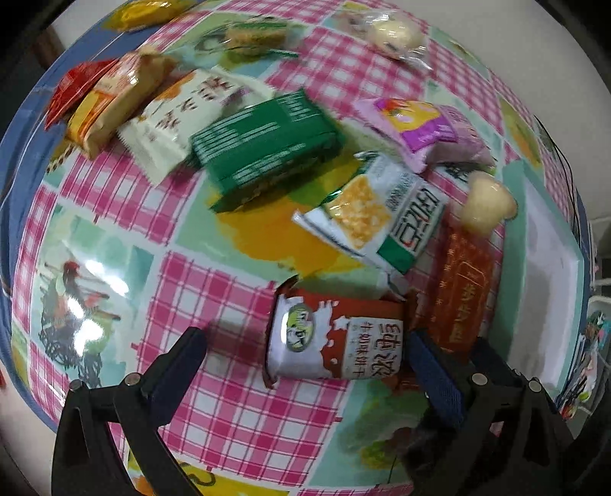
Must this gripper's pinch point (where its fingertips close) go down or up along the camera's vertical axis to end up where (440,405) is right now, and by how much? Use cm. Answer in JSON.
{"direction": "down", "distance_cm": 2.1}

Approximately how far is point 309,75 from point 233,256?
13.4cm

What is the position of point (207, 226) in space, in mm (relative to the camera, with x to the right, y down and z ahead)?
(-48, -17, 109)

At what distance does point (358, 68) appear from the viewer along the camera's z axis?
0.429ft

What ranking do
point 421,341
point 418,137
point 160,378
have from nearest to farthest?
point 160,378 < point 421,341 < point 418,137

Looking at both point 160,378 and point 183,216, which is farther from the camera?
point 183,216

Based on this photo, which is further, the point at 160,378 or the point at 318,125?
the point at 318,125

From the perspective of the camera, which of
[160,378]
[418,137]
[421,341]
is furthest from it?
[418,137]

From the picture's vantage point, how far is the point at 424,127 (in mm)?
113

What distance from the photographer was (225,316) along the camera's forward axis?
10.7 centimetres

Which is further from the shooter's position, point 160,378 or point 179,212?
point 179,212

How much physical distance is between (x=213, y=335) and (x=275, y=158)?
0.291 feet

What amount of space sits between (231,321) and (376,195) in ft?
0.312

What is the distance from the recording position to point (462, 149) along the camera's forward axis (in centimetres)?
11.7

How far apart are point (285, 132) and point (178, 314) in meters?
0.103

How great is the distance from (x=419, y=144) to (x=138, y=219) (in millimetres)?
166

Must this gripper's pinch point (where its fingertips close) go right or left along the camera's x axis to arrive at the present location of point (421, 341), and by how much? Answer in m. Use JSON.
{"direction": "right", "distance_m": 0.053}

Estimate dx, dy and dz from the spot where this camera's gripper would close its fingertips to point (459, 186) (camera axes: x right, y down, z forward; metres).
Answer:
(0.111, -0.089, 0.003)

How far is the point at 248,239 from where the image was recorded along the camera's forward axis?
0.112m

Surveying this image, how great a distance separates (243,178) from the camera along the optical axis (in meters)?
0.095

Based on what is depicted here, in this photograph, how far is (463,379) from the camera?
6.3 cm

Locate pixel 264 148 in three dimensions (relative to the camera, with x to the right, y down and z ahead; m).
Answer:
(-0.018, -0.052, 0.098)

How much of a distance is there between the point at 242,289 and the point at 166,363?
0.051 m

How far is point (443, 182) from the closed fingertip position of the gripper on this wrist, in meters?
0.129

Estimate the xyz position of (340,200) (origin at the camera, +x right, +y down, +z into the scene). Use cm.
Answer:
(1.8, -3.0, 10.9)

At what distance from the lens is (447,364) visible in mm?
74

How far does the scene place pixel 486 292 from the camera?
0.370ft
